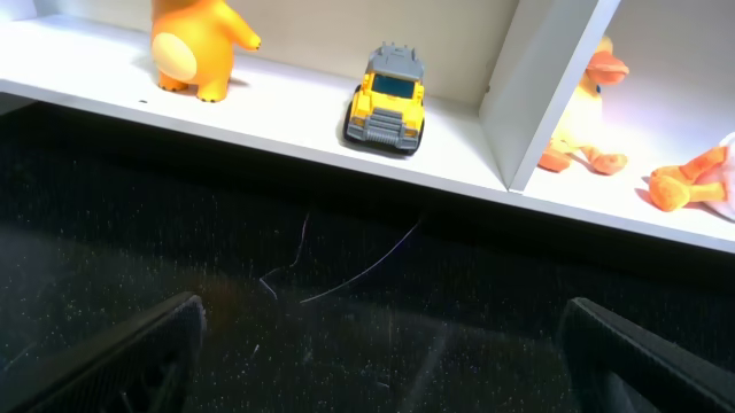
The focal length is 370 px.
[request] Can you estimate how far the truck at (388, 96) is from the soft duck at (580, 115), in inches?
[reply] 7.3
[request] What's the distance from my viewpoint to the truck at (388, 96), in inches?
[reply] 10.9
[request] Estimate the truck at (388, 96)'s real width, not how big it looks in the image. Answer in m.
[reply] 0.050
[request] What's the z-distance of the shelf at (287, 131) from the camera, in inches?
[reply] 11.7
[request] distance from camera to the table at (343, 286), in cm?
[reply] 30.1
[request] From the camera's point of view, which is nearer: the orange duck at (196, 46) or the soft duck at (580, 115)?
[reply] orange duck
